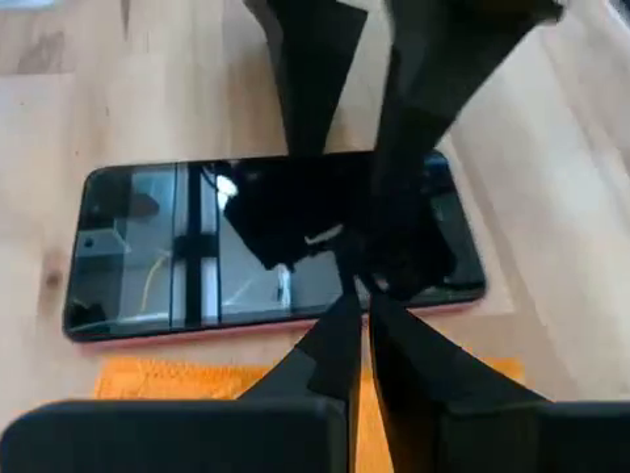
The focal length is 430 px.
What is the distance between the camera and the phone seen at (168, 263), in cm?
16.0
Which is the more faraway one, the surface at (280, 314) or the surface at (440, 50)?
surface at (280, 314)
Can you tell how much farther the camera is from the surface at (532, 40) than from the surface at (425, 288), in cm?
7.4
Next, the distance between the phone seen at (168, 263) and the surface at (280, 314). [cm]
4.6
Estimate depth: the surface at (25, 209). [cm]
17.1
